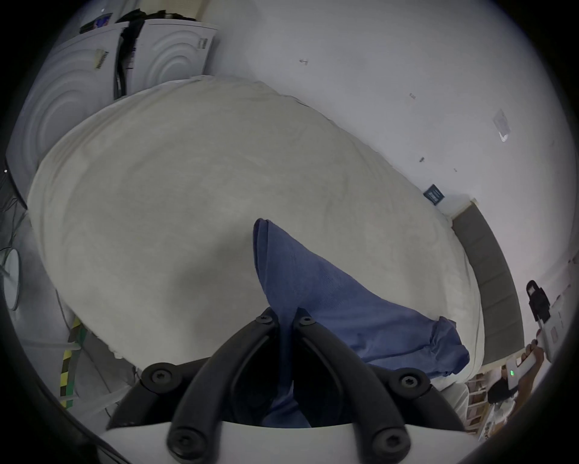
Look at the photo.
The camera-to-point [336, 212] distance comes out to 16 in.
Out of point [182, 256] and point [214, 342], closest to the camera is point [214, 342].
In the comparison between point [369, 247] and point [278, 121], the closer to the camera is point [369, 247].
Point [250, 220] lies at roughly 11 in from the camera.
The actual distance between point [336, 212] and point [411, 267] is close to 12 in.
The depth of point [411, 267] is 17 in.
